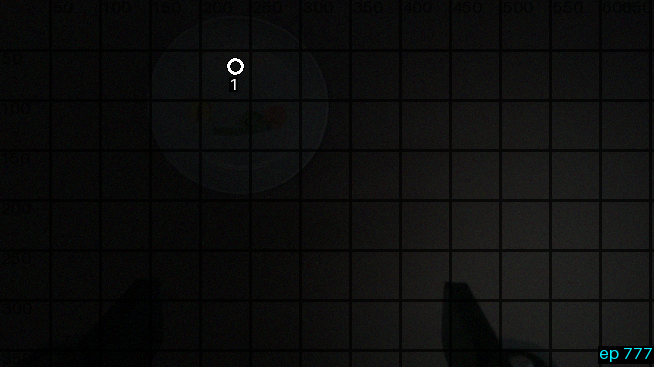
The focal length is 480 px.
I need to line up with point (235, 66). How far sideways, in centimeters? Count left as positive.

10.2

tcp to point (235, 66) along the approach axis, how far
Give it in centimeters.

39.2

